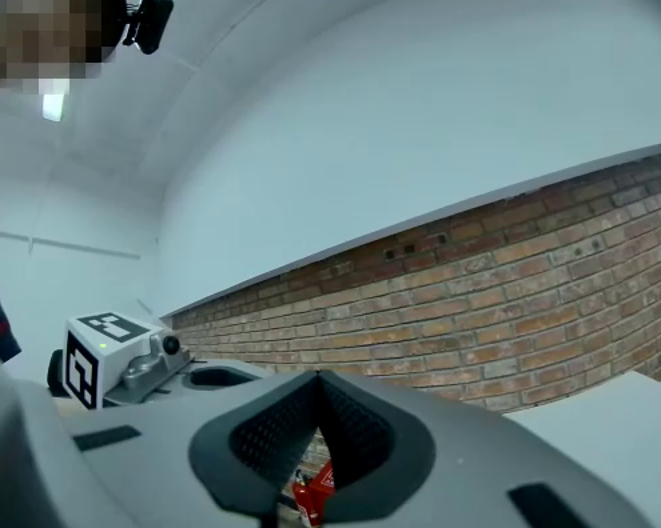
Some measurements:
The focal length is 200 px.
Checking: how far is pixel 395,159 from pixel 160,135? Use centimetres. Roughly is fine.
241 cm.

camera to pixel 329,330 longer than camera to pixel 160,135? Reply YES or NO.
NO.

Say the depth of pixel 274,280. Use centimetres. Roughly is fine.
105 cm.

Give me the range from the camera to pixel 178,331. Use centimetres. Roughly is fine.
170 cm.

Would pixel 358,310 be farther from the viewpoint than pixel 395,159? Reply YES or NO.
YES.

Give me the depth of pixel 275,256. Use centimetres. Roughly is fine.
87 cm.

